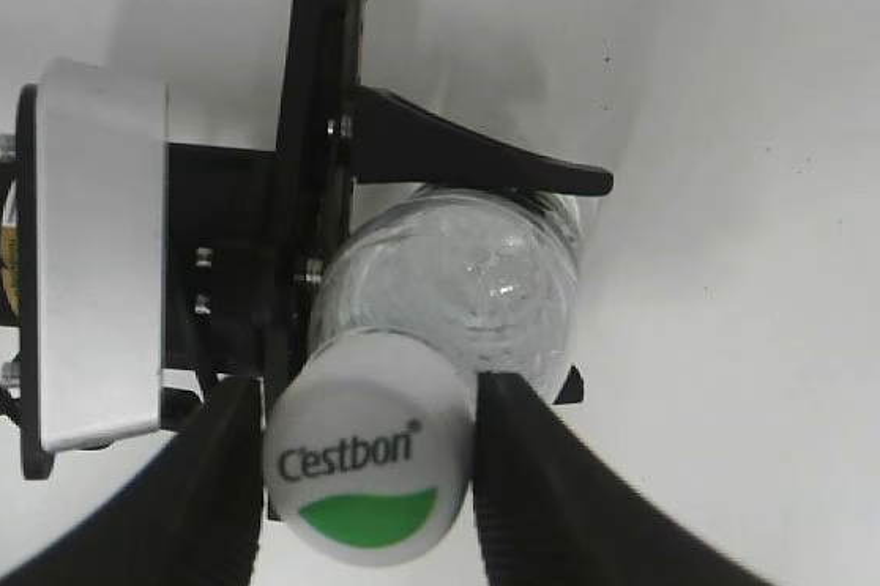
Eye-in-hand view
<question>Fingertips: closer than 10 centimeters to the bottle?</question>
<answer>Yes</answer>
